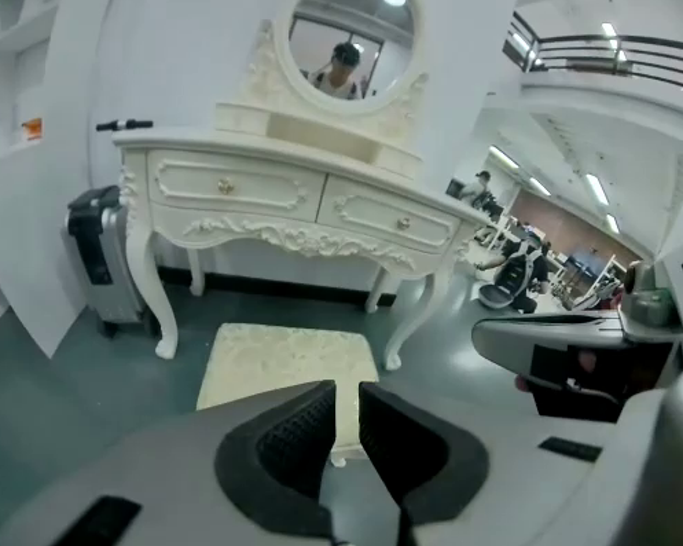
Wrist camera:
Prompt: At what distance from the camera does the spot at pixel column 440, row 275 appear?
a) 2.834 m
b) 1.047 m
c) 1.723 m
d) 0.636 m
Response: d

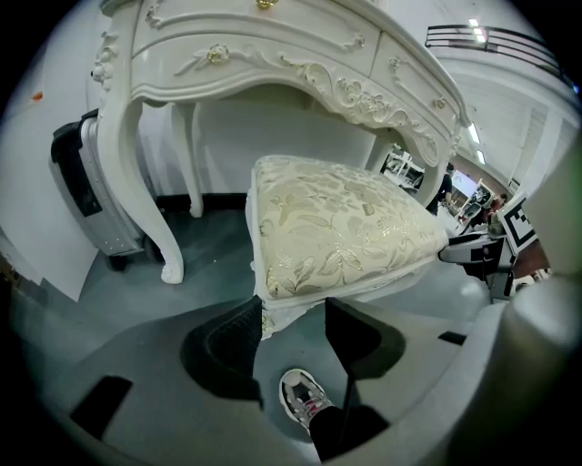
Prompt: At what distance from the camera does the spot at pixel column 175, row 260 appear?
a) 0.359 m
b) 0.658 m
Response: a

